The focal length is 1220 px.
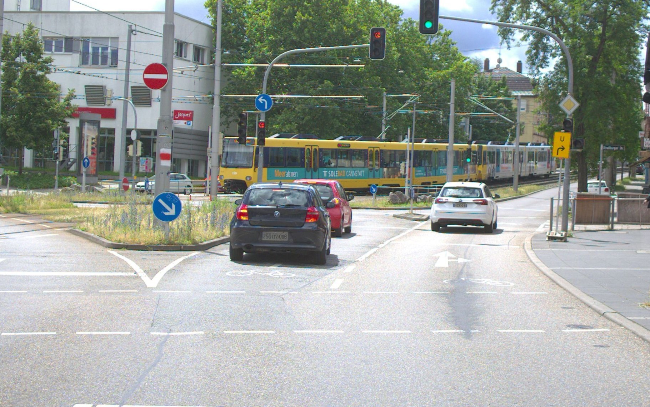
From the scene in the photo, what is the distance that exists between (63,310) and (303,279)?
5.24 meters

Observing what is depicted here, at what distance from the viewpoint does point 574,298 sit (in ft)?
53.9

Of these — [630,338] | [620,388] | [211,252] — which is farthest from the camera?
[211,252]

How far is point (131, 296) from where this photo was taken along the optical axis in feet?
49.6

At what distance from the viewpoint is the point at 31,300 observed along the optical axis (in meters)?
14.7

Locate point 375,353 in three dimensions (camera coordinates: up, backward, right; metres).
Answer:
(-1.32, -10.85, 0.45)

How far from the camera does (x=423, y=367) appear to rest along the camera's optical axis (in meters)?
10.2

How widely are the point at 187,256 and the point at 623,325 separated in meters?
10.3

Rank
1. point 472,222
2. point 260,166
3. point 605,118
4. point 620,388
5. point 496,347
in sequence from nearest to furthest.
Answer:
point 620,388 → point 496,347 → point 472,222 → point 605,118 → point 260,166

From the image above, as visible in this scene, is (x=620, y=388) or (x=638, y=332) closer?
(x=620, y=388)

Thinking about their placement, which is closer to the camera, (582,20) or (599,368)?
(599,368)

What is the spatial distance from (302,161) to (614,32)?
22402 mm

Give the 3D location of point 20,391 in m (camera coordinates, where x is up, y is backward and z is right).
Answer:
(-1.33, -8.71, -2.16)

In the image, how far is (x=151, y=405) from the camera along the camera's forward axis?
322 inches

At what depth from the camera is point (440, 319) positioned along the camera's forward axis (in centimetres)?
1346

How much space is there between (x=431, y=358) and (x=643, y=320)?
4.05 metres

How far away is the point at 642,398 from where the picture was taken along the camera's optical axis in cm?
887

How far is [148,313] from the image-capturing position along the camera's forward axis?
1343 centimetres

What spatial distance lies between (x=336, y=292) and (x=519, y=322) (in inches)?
142

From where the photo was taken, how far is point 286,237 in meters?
20.9

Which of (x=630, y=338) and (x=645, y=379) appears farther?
(x=630, y=338)

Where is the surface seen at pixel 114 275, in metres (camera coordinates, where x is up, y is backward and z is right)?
(-1.05, -17.88, -3.08)

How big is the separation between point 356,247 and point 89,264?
8.44 m
